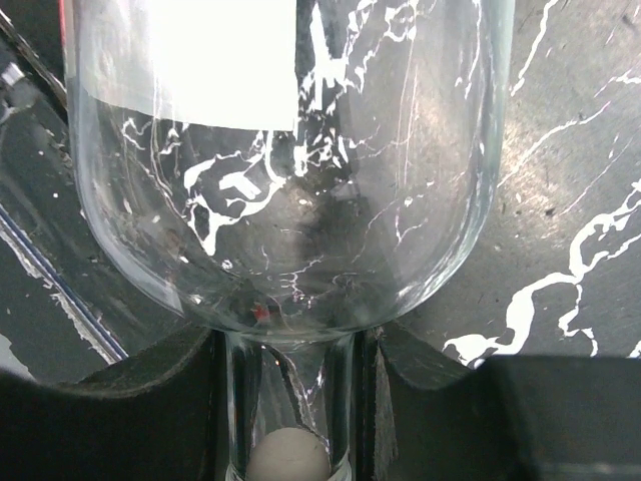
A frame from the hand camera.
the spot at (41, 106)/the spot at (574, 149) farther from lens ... spot at (41, 106)
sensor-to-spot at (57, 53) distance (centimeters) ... 20.5
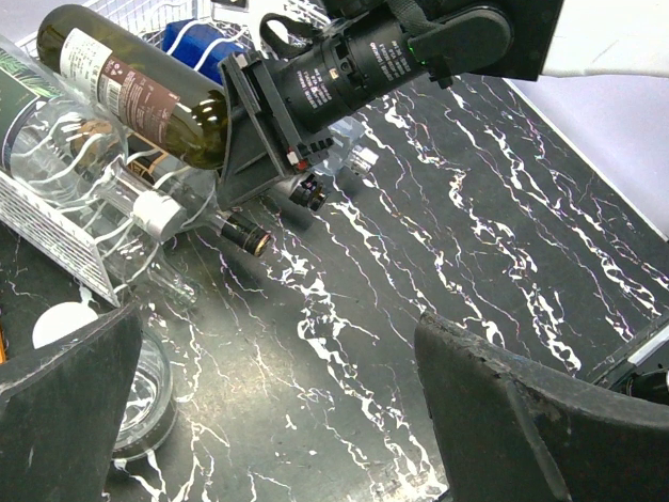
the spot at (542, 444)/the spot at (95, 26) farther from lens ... spot at (95, 26)
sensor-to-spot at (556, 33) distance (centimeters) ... 26.8
